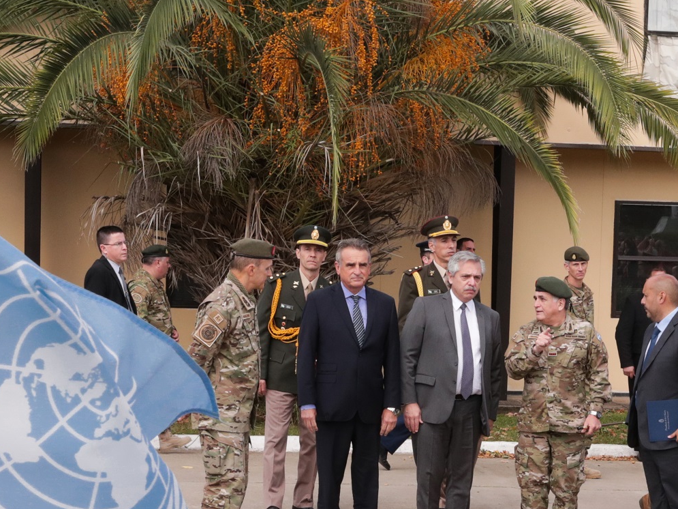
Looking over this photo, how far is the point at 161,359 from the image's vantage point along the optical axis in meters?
3.89

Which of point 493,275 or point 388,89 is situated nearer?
point 388,89

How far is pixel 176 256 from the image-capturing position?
13.3 metres

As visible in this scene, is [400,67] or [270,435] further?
[400,67]

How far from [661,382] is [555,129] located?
806 centimetres

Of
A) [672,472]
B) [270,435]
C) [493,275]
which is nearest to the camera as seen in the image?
[672,472]

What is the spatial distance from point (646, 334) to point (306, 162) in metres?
4.85

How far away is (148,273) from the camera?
11.2m

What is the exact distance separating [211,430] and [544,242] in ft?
32.2

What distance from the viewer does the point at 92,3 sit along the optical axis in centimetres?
1211

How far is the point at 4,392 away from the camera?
323 centimetres

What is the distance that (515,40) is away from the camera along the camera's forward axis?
13.0 metres

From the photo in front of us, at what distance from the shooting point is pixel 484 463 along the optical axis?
12082mm

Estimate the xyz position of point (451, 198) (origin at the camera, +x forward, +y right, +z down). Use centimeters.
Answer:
(1418, 129, -65)

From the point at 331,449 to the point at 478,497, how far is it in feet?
9.55

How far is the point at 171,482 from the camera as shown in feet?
11.8

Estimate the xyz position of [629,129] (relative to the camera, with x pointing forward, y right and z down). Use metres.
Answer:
(15.40, 3.63, -1.56)

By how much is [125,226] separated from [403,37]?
3494mm

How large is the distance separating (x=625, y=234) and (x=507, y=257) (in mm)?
1854

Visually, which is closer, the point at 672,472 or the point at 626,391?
the point at 672,472

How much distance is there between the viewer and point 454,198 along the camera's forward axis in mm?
14645

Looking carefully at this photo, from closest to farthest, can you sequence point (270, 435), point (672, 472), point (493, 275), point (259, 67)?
point (672, 472)
point (270, 435)
point (259, 67)
point (493, 275)

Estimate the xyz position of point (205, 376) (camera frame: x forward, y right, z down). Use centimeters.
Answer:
(408, -44, 40)
